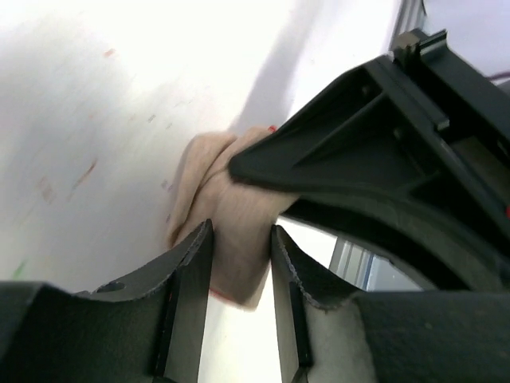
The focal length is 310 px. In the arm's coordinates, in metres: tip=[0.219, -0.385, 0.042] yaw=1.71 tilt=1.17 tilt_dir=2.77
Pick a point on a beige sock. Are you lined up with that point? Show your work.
Beige sock: pixel (243, 211)
Going straight down, the gripper lands at: (241, 230)
Offset right in the picture ~ -0.007 m
Offset up in the picture ~ 0.009 m
Picture right, in the arm's axes = (cos(yaw), sin(yaw)) = (cos(1.71), sin(1.71)) = (-0.139, 0.990)
Picture up, in the arm's axes = (-sin(yaw), cos(yaw)) = (-0.990, -0.139)
Move = offset right * picture right + offset up * picture up = -0.007 * (-0.139, 0.990) + 0.009 * (-0.990, -0.139) = (-0.008, -0.008) m
Goal = tip + move = (0.219, -0.385) + (-0.008, -0.008) = (0.211, -0.393) m
Length of the move = sqrt((-0.008)**2 + (-0.008)**2) = 0.011 m
Lined up (within 0.02 m)? 0.011 < 0.02, so yes
